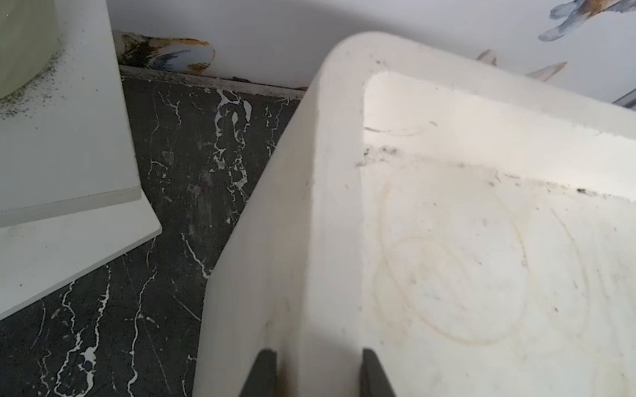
1. quick q: the spot at [288, 364] farther from cam than the spot at [429, 59]? Reply YES or NO.
NO.
2. What distance separates the spot at [377, 45] from the camera?
0.112 m.
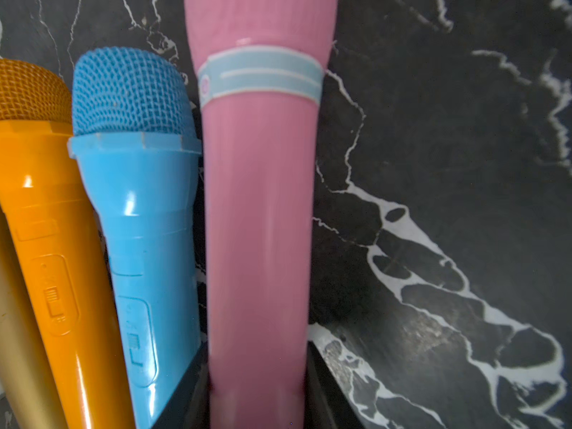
3. quick q: the spot at [101, 340] farther from cam than the spot at [11, 103]? Reply YES or NO.
YES.
4. What distance separates the spot at [100, 303] from the camera?
0.118 m.
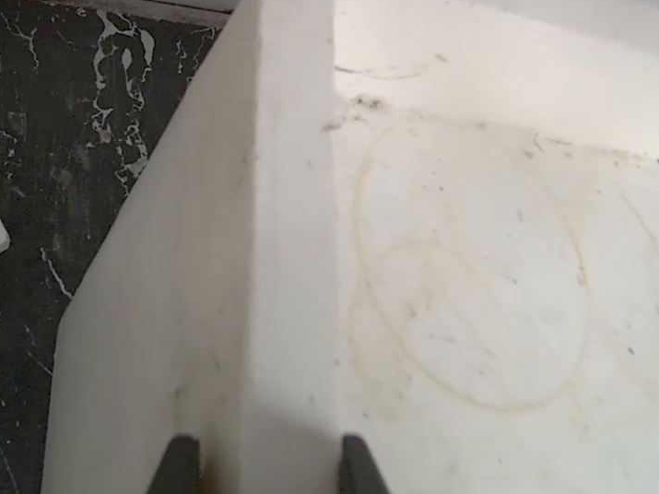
5. quick q: the spot at [205, 402] farther from cam than the spot at [23, 414]? Reply YES or NO.
NO.
6. What distance separates the spot at [427, 386] from the camera?
0.137 m.
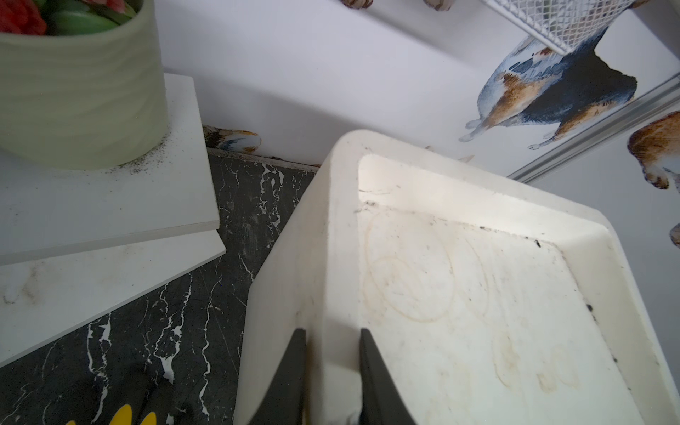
7. quick q: the spot at [236, 126] farther from cam than the spot at [602, 153]? Reply YES or NO.
NO.
8. What distance separates the spot at [599, 124] from the camera?
0.468 m.
